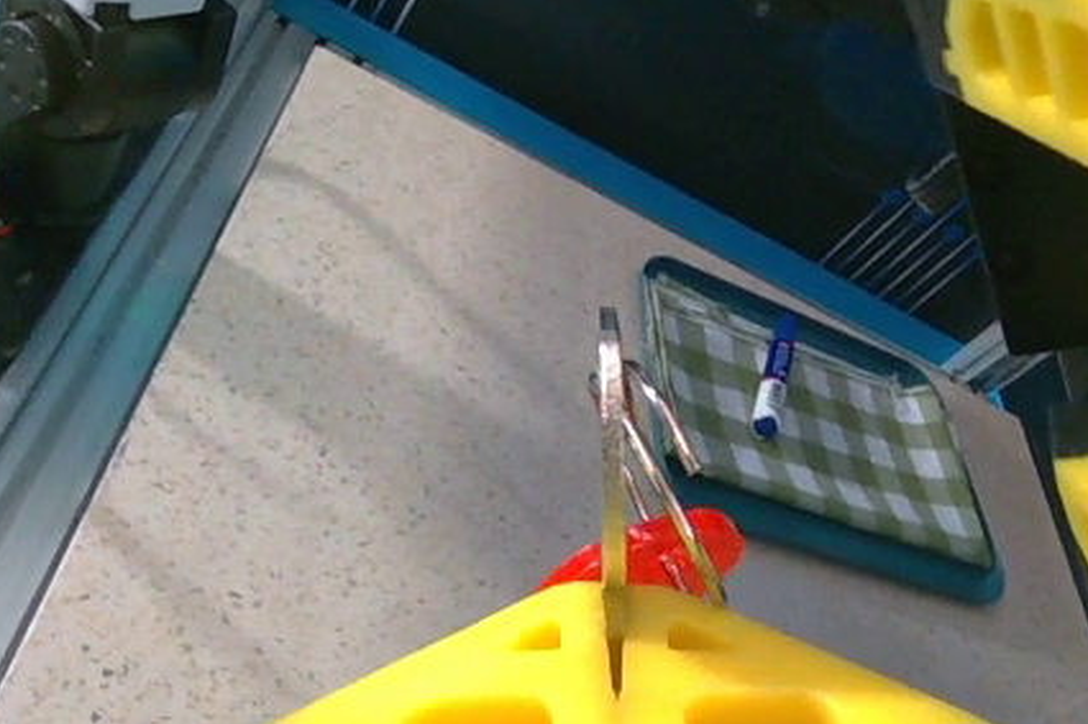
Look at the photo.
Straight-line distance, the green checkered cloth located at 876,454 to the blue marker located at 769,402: 11.8 cm.
